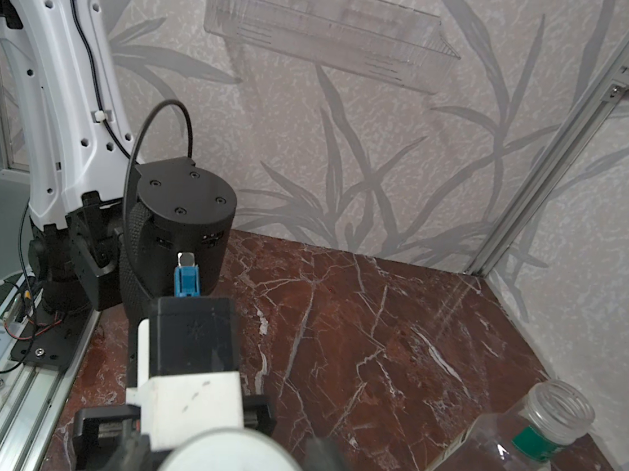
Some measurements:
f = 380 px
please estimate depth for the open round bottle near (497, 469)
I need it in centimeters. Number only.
38.4
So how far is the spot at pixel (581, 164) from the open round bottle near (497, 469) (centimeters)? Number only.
56.8
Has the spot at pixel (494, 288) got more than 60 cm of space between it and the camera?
Yes.
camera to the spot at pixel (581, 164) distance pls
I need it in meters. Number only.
0.772
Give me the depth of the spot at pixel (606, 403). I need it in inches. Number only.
26.7
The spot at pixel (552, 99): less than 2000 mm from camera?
Yes.
